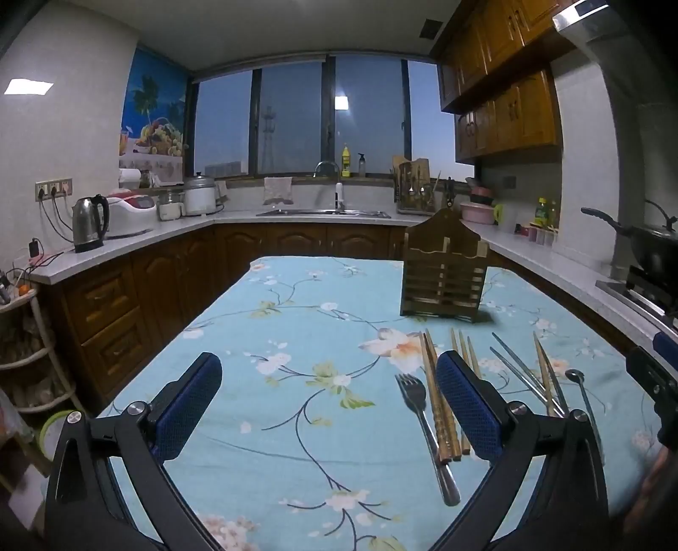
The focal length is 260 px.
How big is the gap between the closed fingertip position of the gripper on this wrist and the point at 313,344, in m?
0.229

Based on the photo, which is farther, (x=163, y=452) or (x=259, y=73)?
(x=259, y=73)

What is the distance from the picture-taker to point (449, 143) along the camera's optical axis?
1816 mm

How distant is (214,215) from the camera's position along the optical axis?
5.633 ft

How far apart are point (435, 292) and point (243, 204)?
1918 millimetres

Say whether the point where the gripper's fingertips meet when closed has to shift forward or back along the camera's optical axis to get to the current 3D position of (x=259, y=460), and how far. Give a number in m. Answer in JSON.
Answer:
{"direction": "forward", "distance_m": 0.044}

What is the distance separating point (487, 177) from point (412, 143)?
0.689 metres

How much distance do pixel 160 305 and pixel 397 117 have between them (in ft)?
7.116

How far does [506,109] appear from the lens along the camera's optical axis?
0.933 meters

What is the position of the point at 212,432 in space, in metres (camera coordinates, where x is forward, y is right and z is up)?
(0.195, -0.106, -0.143)

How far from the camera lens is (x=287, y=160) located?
80.14 inches

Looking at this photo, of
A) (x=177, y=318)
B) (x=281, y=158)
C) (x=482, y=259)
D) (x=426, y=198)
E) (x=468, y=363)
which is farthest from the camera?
(x=281, y=158)

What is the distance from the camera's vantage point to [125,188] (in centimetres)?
125.0

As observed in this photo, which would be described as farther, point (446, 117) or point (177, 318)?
point (446, 117)

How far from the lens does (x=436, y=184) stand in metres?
1.651

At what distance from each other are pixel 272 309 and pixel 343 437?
28.5 cm

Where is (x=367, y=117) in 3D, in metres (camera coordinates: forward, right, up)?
(1.870, 0.345, 1.346)

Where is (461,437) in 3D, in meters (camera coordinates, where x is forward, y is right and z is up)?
(0.189, 0.127, -0.149)

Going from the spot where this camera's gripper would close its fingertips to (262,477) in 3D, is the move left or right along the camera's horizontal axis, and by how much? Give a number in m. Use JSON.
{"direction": "left", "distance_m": 0.050}

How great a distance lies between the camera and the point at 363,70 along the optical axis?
173.5cm

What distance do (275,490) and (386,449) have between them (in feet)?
0.329

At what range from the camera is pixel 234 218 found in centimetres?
152.4

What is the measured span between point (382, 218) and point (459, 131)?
3.553 feet

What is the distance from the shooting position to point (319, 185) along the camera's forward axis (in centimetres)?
191.0

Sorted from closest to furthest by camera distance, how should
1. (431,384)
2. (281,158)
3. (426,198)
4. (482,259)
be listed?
(431,384)
(482,259)
(426,198)
(281,158)

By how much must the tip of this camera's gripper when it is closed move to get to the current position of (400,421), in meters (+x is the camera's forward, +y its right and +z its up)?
(0.089, 0.072, -0.104)
